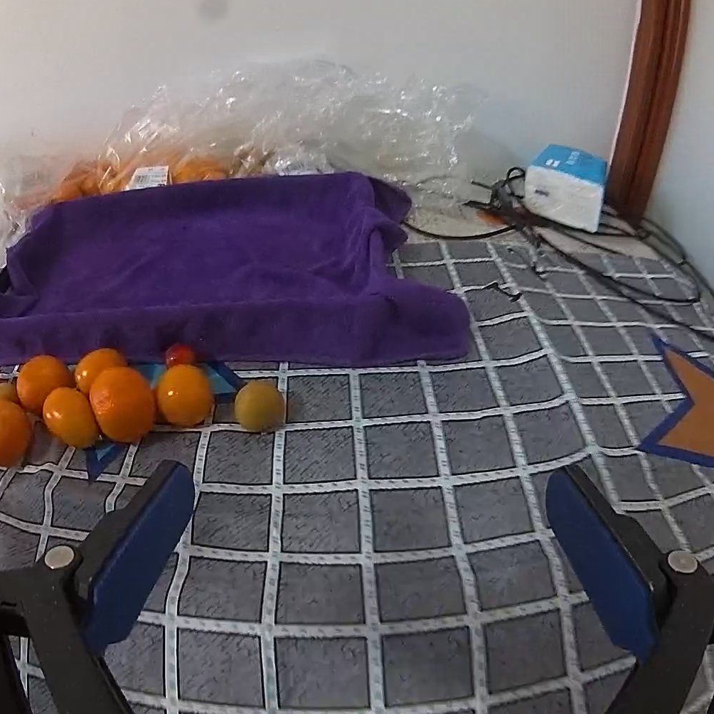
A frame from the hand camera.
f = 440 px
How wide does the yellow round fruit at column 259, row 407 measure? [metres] About 0.027 metres.
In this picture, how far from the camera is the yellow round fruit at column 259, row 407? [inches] About 8.8 inches.
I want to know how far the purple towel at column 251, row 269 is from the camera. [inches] About 12.8 inches.
